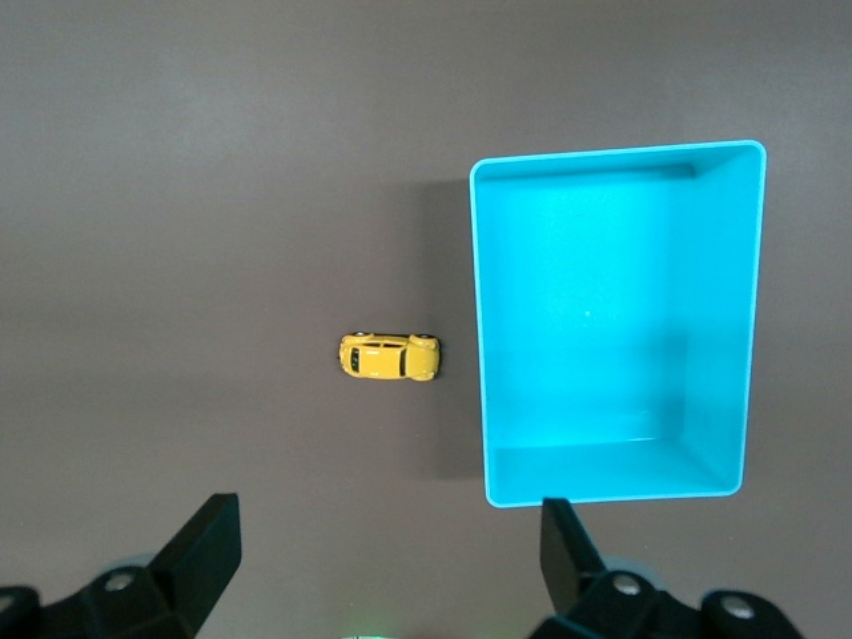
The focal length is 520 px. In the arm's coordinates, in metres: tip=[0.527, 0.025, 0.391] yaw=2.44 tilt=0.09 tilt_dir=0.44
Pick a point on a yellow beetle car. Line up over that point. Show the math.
Yellow beetle car: at (388, 358)
Where the gripper would land: (429, 303)
Gap right in the image ≈ -0.042 m
Gap up in the image ≈ -0.053 m
Image right, in the arm's axes = (cos(yaw), sin(yaw)) = (cos(2.44), sin(2.44)) = (-0.764, 0.645)
Image up, in the arm's axes = (-sin(yaw), cos(yaw)) = (-0.645, -0.764)
Move = gap right × image right + gap up × image up = -0.042 × (-0.764, 0.645) + (-0.053) × (-0.645, -0.764) = (0.066, 0.013) m
Goal = tip + move = (0.527, 0.025) + (0.066, 0.013) = (0.593, 0.038) m
Distance to move = √(0.066² + 0.013²) = 0.067 m
Lined up before the move (within 0.02 m)? 0.067 ≥ 0.02, so no
